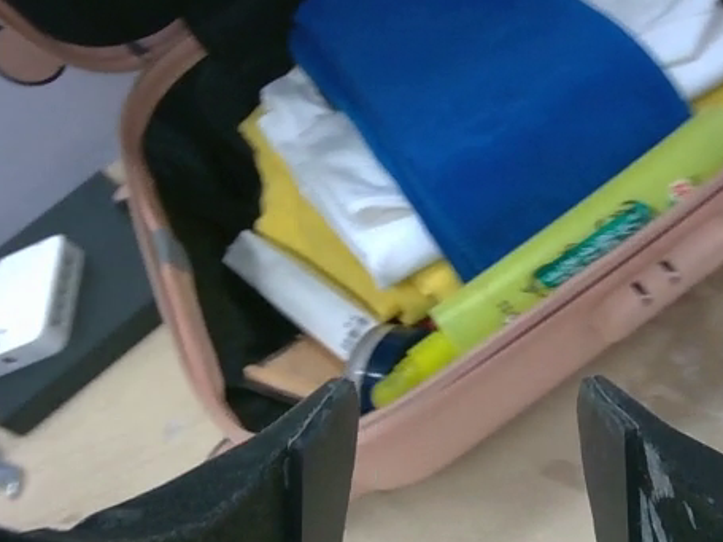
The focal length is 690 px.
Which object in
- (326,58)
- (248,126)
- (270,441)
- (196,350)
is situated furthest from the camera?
(248,126)

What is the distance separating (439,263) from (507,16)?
0.507 feet

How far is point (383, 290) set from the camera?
14.19 inches

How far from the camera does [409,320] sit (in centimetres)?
35.8

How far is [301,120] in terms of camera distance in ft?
1.506

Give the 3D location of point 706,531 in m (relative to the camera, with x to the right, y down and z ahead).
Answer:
(0.033, 0.025, 0.062)

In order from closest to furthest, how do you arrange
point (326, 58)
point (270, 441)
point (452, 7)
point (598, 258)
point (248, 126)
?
1. point (270, 441)
2. point (598, 258)
3. point (452, 7)
4. point (326, 58)
5. point (248, 126)

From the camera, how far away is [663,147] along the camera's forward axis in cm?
30.6

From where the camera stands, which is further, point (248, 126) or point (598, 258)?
point (248, 126)

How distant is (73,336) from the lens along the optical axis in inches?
22.39

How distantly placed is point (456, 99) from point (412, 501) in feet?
0.727

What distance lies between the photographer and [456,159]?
0.340m

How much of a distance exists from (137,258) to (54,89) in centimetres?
21.3

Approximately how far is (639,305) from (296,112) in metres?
0.266

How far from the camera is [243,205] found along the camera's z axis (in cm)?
53.9

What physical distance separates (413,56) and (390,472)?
235mm

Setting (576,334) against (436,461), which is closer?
(576,334)

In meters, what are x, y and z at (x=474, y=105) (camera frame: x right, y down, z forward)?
(0.059, -0.086, 0.355)

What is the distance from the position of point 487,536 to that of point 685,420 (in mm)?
120

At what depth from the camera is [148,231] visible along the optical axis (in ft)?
1.430

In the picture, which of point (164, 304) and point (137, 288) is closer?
point (164, 304)

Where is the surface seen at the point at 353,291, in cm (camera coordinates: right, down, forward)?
(-0.3, 1.2, 39.7)

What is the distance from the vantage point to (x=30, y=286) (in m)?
0.590
